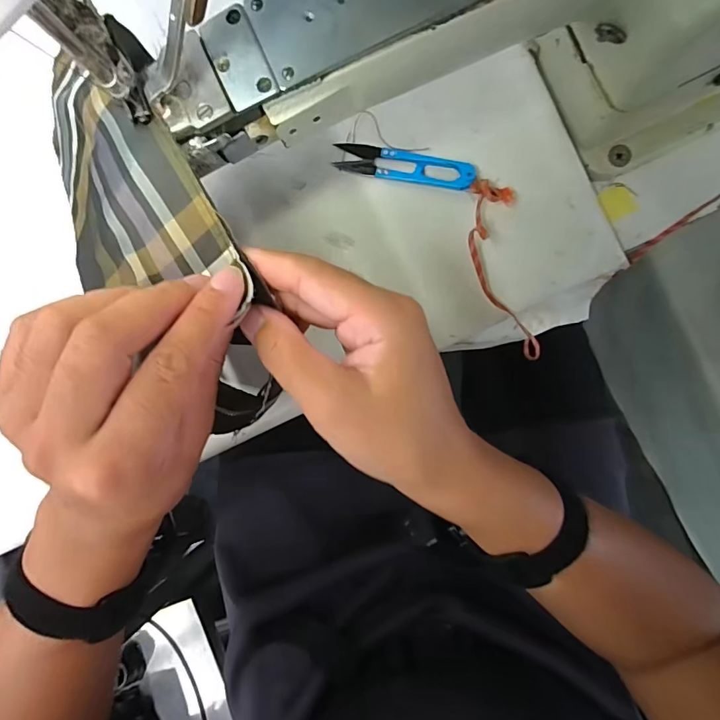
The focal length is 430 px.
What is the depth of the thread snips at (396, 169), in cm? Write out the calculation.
Opposite edges: (335, 146), (478, 171)
True span ≈ 10.3 cm
Span in the image = √((478 - 335)² + (171 - 146)²) = 145 px
Depth = focal length · true span / span in the image = 430 · 10.3 / 145 = 30.5 cm
